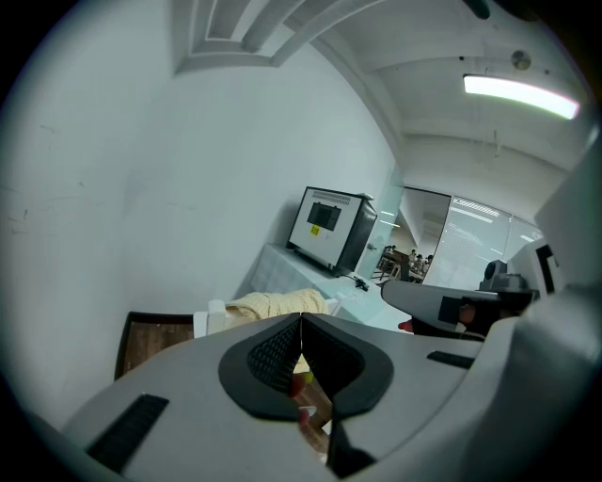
Would you say the surface at column 215, row 295 sits under 1 ft away from the camera?
A) Yes
B) No
Answer:
B)
0.5 ft: is the garment near column 277, row 304 farther than that from the camera?
A) Yes
B) No
Answer:
A)
the surface at column 400, row 152 further from lens than the surface at column 298, row 262
A) No
B) Yes
Answer:
B)
Depth comparison between the surface at column 379, row 219 and the surface at column 383, row 265: which is farther?
A) the surface at column 379, row 219
B) the surface at column 383, row 265
Answer:
B)
between the surface at column 370, row 143 and the surface at column 340, row 151 which is further from camera
A) the surface at column 370, row 143
B) the surface at column 340, row 151
Answer:
A)
The surface at column 370, row 143 is how far from the surface at column 400, row 152?
A) 10.3 ft
B) 5.1 ft
Answer:
B)
Give the 3D distance separating the surface at column 383, row 265 and the garment near column 277, row 304.
A) 32.9 ft
B) 15.7 ft
C) 7.5 ft
Answer:
B)
